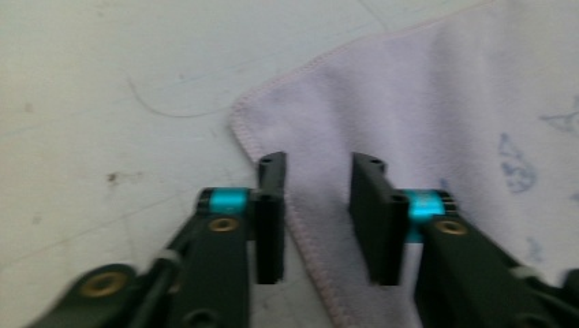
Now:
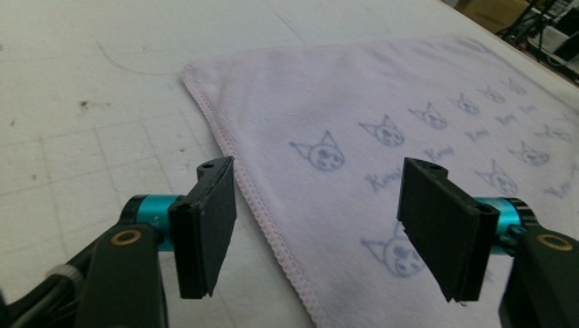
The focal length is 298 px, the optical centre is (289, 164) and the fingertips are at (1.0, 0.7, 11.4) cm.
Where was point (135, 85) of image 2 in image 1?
[172, 138]
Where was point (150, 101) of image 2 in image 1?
[190, 162]
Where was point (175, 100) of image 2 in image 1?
[220, 154]
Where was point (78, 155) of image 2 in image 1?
[106, 260]
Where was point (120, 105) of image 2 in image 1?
[154, 174]
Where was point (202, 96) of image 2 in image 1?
[257, 148]
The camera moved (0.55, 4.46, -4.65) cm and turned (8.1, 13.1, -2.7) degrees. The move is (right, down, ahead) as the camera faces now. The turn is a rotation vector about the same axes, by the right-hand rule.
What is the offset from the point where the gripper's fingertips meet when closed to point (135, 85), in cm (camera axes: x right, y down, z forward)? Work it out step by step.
In image 1: (172, 138)
Lens distortion: small
With the camera's turn undone = (172, 138) rotated by (-8.1, -13.1, 2.7) degrees = (85, 172)
Shift in y = 172 - 85 = 87 px
Pixels from centre = 172 - 164 = 8 px
Depth = (focal length · move down - pixels from centre · move ahead) / shift = (298 · 4.46 - 8 · (-4.65)) / 87 = (1329.08 - (-37.2)) / 87 = 1366.28 / 87 = 15.7 cm
Right of the camera = (x - centre x) · depth / focal length = (135 - 289) · 15.7 / 298 = -8.1 cm
Down from the camera = (y - centre y) · depth / focal length = (85 - 164) · 15.7 / 298 = -4.2 cm
Offset = (right, down, depth) - fingertips = (-8.1, -4.2, 15.7) - (1.0, 0.7, 11.4) = (-9.1, -4.9, 4.3) cm
Between the fingers? no
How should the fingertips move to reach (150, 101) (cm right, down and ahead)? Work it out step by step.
In image 1: (190, 162)
Lens distortion: small
With the camera's turn undone = (190, 162) rotated by (-8.1, -13.1, 2.7) degrees = (104, 200)
Shift in y = 200 - 101 = 99 px
Pixels from centre = 200 - 164 = 36 px
Depth = (focal length · move down - pixels from centre · move ahead) / shift = (298 · 4.46 - 36 · (-4.65)) / 99 = (1329.08 - (-167.4)) / 99 = 1496.48 / 99 = 15.1 cm
Right of the camera = (x - centre x) · depth / focal length = (150 - 289) · 15.1 / 298 = -7.0 cm
Down from the camera = (y - centre y) · depth / focal length = (101 - 164) · 15.1 / 298 = -3.2 cm
Offset = (right, down, depth) - fingertips = (-7.0, -3.2, 15.1) - (1.0, 0.7, 11.4) = (-8.0, -3.9, 3.7) cm
Between the fingers? no
